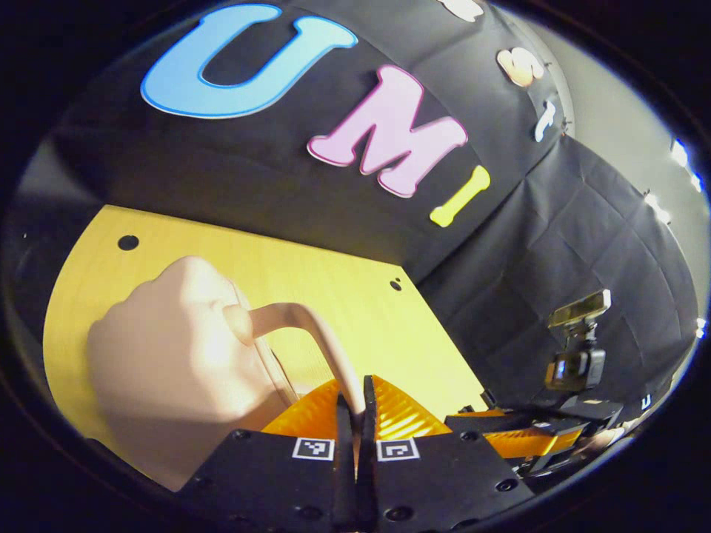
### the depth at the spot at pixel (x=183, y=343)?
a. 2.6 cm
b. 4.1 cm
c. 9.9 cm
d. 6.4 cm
c

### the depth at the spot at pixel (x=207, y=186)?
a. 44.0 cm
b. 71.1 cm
a

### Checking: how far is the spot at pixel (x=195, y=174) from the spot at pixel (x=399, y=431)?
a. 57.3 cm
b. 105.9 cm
a

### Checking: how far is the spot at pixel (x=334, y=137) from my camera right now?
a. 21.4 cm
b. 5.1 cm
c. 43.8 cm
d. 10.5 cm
c

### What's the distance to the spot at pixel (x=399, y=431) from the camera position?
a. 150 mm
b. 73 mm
b

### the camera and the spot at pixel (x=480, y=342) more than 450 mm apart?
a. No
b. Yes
b

